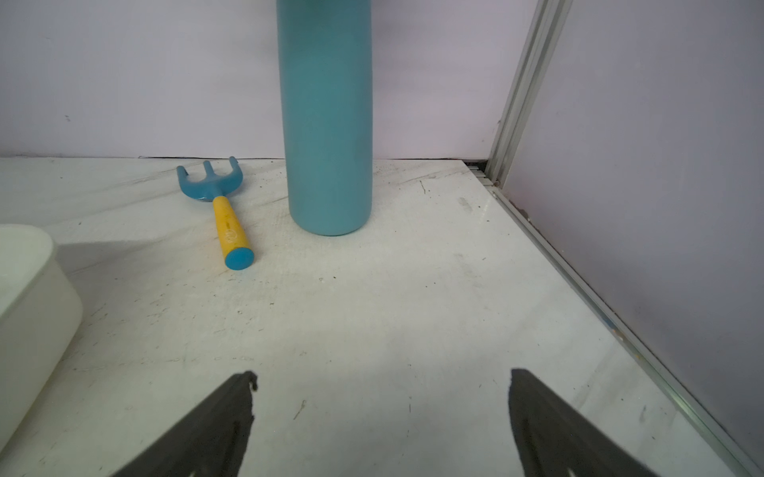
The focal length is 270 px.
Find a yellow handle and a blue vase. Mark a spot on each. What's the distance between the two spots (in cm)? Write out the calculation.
Yellow handle: pixel (237, 251), depth ≈ 24.8 cm
Blue vase: pixel (324, 28), depth ≈ 19.8 cm
Difference in the image plane ≈ 18.1 cm
Depth difference = 24.8 - 19.8 = 5.0 cm
Distance = sqrt(difference in the image plane^2 + depth difference^2) = sqrt(18.1^2 + 5.0^2) = 18.8 cm
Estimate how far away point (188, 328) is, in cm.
21.1
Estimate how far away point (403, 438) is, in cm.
16.9
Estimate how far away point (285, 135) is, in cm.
26.1
